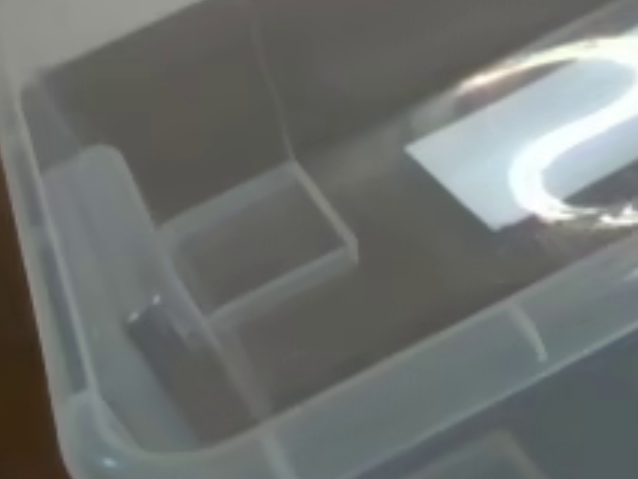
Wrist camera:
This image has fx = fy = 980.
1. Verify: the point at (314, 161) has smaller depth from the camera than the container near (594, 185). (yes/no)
No.
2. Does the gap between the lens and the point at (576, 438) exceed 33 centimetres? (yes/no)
No.
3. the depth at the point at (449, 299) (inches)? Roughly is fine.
Roughly 14 inches.
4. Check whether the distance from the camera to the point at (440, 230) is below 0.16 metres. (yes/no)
No.
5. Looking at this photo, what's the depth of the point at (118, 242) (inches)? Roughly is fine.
Its depth is about 11 inches.
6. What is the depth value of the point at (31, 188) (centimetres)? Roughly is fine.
The depth is 25 centimetres.
